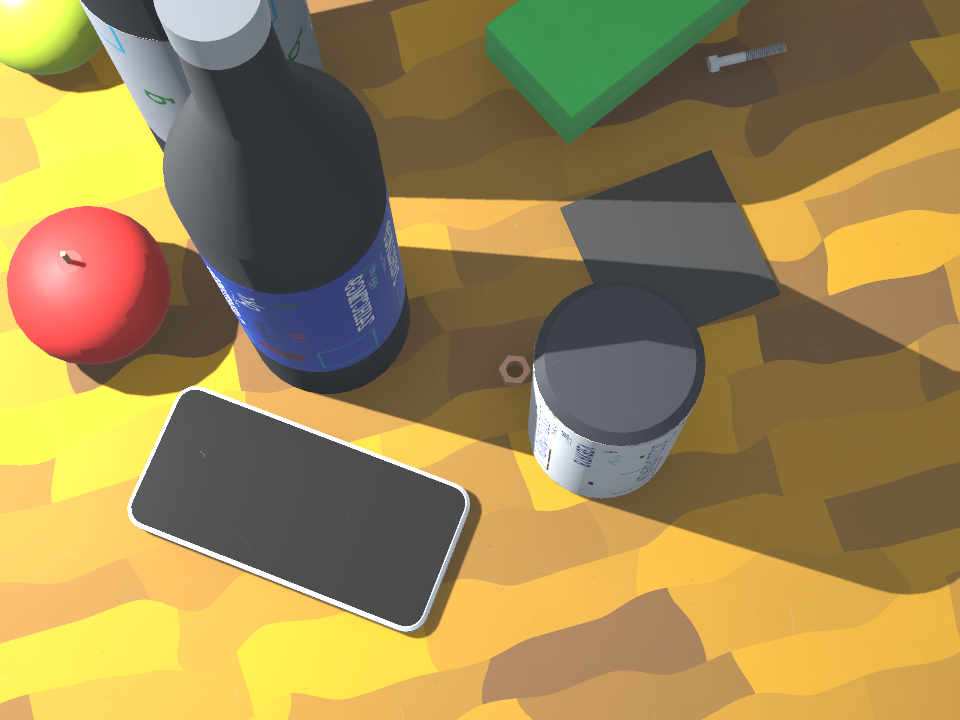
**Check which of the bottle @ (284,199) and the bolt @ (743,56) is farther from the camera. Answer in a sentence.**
The bolt is deeper.

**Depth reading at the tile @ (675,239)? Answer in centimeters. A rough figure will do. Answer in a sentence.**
It's about 70cm away.

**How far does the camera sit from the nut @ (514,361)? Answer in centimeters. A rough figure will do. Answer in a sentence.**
Its depth is about 68cm.

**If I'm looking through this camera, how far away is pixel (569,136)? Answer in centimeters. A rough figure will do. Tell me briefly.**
Estimated at 70cm.

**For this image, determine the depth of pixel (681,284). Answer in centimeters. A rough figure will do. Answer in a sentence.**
It's 69cm away.

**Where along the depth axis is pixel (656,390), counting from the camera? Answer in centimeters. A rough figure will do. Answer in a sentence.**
That's 55cm.

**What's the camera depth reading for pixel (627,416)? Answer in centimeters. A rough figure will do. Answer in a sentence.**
The camera is 55cm from pixel (627,416).

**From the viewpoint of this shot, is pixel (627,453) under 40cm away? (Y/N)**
N

